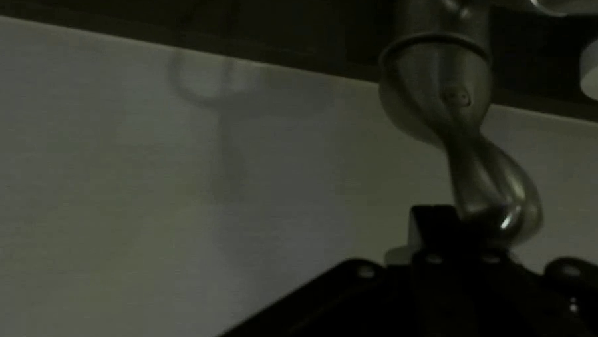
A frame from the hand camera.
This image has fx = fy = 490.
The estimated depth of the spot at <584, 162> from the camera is 0.329 m.
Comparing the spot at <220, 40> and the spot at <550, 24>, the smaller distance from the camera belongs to the spot at <550, 24>.
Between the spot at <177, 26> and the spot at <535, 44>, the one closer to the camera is the spot at <535, 44>.
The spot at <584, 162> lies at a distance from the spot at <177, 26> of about 0.291 m.
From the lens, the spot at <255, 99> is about 0.323 m away.
